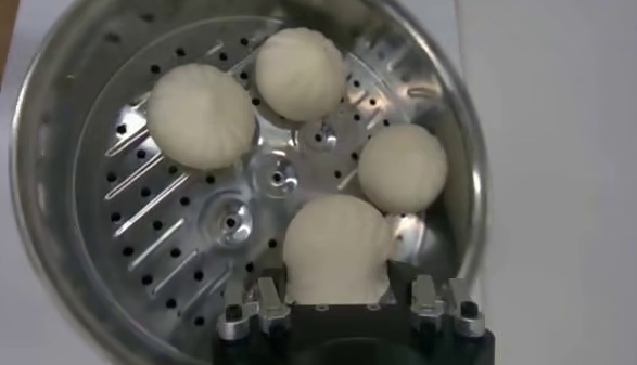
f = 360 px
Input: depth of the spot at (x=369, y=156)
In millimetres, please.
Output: 290 millimetres.
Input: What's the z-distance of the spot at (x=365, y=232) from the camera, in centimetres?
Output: 23.5 centimetres.
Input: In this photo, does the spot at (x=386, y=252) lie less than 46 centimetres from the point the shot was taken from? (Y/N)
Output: Y.
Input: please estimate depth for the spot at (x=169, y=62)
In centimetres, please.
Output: 28.4 centimetres.
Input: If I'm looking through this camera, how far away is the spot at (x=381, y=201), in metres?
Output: 0.288 metres.
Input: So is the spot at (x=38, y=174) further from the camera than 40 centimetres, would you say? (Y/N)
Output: N.
